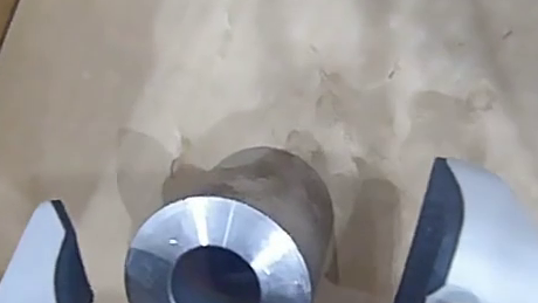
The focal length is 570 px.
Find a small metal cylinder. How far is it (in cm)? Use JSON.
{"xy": [225, 269], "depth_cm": 11.5}
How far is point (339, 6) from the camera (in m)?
0.145
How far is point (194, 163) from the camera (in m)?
0.166
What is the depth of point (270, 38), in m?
0.151
